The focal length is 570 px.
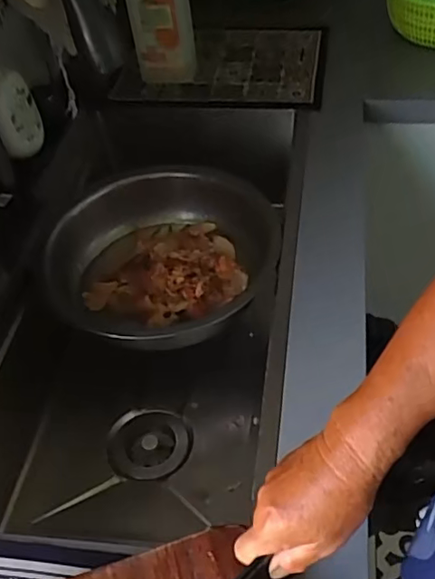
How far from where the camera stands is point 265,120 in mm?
1010

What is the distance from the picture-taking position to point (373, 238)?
1.078m

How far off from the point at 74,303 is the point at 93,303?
45 millimetres

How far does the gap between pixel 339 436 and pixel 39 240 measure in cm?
62.1

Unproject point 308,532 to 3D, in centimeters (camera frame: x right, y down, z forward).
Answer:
(6.1, 16.3, 36.0)

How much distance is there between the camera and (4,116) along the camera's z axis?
836mm

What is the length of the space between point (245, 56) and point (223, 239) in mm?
381

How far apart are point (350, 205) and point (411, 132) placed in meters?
0.155

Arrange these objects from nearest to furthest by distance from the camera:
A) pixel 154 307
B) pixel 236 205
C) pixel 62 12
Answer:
1. pixel 62 12
2. pixel 154 307
3. pixel 236 205

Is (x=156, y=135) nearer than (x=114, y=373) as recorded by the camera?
No

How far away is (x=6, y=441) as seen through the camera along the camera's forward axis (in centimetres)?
83.8

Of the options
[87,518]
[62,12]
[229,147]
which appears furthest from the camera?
[229,147]

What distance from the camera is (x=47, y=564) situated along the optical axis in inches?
19.87

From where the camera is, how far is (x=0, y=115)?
831mm

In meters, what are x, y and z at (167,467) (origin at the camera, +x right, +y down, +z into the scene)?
(-0.070, 0.253, 0.789)

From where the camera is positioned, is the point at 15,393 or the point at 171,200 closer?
the point at 15,393

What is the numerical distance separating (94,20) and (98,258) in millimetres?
385

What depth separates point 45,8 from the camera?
61.0 centimetres

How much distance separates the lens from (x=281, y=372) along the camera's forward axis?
696 millimetres

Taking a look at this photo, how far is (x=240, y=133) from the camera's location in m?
1.040

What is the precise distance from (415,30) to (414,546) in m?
0.932

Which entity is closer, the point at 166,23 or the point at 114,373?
the point at 114,373

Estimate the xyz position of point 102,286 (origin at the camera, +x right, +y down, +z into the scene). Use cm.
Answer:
(-17.5, -0.1, 89.8)
